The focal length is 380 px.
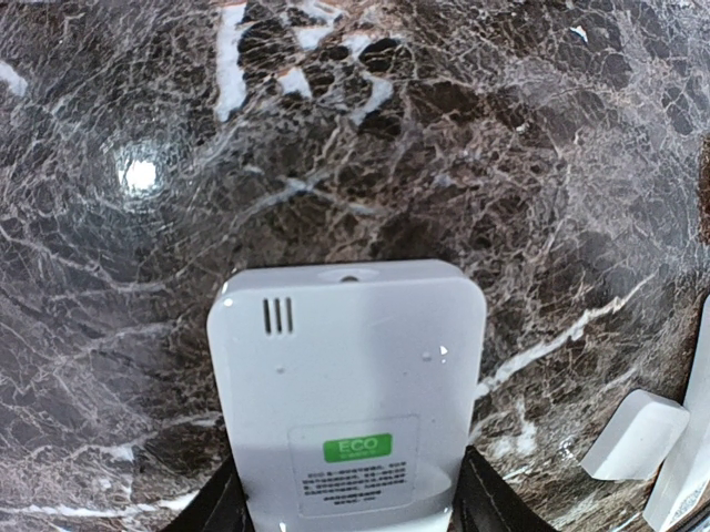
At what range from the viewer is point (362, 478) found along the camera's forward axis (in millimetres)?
79

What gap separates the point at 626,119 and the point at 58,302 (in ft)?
0.521

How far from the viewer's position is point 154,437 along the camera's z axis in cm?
8.9

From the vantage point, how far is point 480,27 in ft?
0.235

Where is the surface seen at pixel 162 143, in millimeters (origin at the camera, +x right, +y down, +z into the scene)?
(-38, -26, 71)

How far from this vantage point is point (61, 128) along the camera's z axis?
6.6 centimetres

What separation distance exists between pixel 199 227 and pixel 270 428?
0.147 ft

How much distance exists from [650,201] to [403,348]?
0.091m

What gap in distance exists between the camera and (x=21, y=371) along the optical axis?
0.079 m

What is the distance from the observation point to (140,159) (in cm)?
7.1

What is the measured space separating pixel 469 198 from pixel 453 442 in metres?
0.056

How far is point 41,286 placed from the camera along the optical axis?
74 millimetres

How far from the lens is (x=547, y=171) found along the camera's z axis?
0.270ft

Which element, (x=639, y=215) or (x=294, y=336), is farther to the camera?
(x=639, y=215)

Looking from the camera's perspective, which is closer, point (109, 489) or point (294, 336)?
point (294, 336)

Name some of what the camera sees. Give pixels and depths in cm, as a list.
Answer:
- white rectangular plastic remote control (350, 388): 7.2 cm

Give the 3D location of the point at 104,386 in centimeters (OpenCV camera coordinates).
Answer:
(-6.3, 3.1, 8.3)
